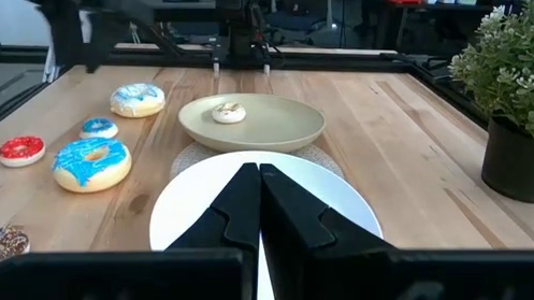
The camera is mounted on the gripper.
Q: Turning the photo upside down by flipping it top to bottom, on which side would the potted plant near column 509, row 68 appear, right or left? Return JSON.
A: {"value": "right"}
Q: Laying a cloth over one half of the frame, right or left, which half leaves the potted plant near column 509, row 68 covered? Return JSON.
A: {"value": "right"}
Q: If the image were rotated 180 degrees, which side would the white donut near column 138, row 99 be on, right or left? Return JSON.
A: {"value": "right"}
